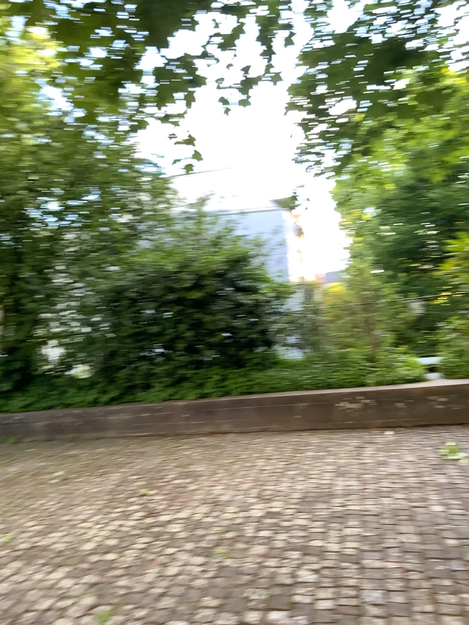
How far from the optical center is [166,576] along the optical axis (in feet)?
8.59

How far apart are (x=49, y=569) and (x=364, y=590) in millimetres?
1635

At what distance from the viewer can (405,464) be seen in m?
4.08

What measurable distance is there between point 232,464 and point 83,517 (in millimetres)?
1456

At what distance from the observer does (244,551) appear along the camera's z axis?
2.82m

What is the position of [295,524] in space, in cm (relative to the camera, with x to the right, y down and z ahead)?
(37, 130, 310)

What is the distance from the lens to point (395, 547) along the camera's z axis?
2.74 m

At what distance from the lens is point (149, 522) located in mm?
3299

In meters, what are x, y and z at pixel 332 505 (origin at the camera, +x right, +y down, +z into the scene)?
(0.64, 1.29, 3.36)

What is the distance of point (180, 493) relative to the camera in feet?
12.6

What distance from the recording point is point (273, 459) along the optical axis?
4.59m

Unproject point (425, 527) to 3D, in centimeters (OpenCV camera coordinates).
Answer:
(107, 124, 292)

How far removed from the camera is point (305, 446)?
16.3 feet

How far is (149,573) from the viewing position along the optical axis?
8.71 feet
